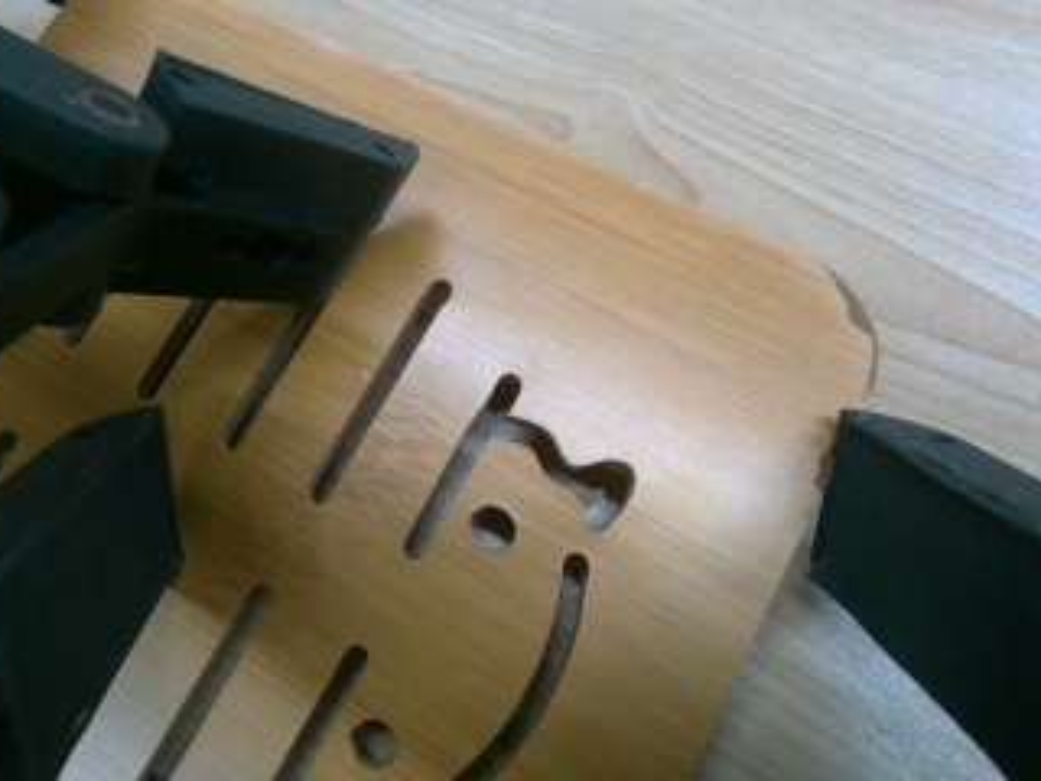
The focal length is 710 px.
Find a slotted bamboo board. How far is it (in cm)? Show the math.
Position in the image: (675, 336)
Edges: (167, 388), (863, 388)
Size in pixels = 863 - 167 = 696 px
True size ≈ 8.8 cm
Distance = focal length · true size / size in pixels = 710 · 8.8 / 696 = 9.0 cm
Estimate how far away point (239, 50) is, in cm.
10.5
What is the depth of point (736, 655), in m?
0.079
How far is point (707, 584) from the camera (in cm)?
8.1
